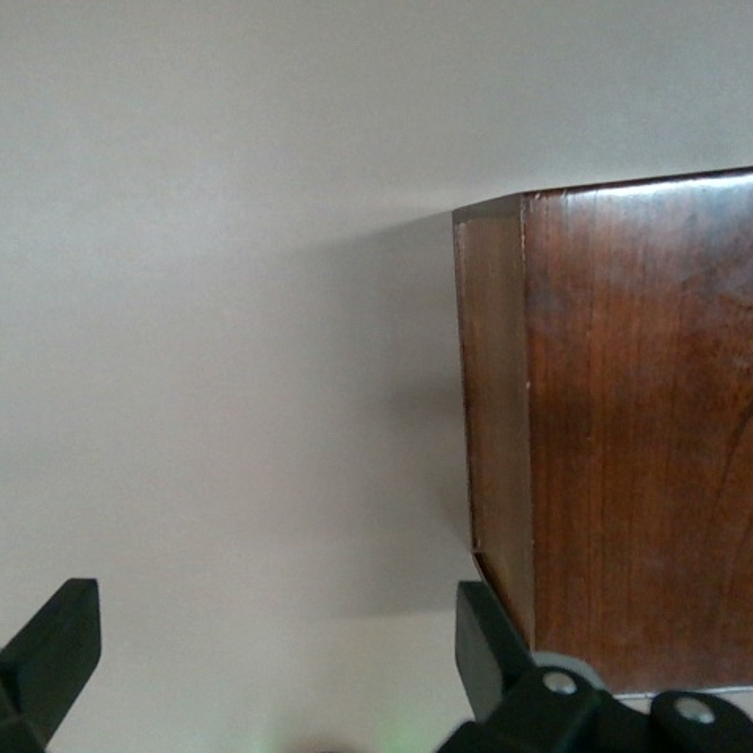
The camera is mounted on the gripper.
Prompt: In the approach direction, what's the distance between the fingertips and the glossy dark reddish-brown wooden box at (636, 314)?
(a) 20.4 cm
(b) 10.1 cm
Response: a

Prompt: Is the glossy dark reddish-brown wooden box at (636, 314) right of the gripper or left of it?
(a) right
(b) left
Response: a

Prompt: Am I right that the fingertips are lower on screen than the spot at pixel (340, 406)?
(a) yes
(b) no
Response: a

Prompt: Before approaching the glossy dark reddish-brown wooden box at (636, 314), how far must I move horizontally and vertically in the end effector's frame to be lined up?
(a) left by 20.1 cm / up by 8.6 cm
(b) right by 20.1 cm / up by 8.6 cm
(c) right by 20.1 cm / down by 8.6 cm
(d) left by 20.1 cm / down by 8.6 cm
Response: b

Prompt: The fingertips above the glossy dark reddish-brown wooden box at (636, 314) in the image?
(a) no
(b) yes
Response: a

